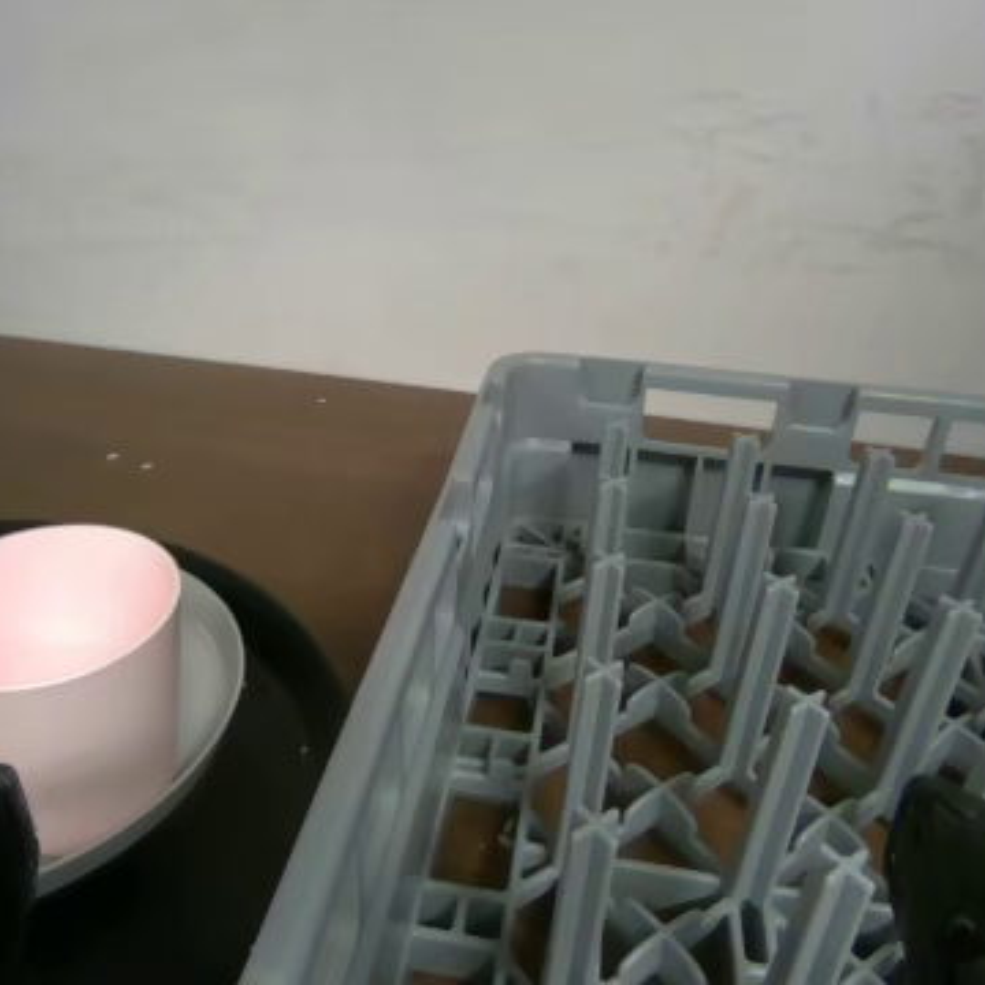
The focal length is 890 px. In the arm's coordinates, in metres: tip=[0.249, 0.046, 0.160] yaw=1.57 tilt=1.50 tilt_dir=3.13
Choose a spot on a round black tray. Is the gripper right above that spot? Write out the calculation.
Round black tray: at (157, 920)
Spot straight below the gripper: below the picture
Gap right in the picture ~ -0.084 m
Gap up in the picture ~ 0.106 m
Picture right, in the arm's axes = (cos(yaw), sin(yaw)) = (cos(1.57), sin(1.57)) = (0.001, 1.000)
Picture up, in the arm's axes = (-sin(yaw), cos(yaw)) = (-1.000, 0.001)
Move = gap right * picture right + gap up * picture up = -0.084 * (0.001, 1.000) + 0.106 * (-1.000, 0.001) = (-0.106, -0.084) m
New position = tip + move = (0.249, 0.046) + (-0.106, -0.084) = (0.143, -0.038) m
Distance to move = sqrt((-0.106)**2 + (-0.084)**2) = 0.135 m
Lined up (within 0.02 m)? 0.135 >= 0.02, so no
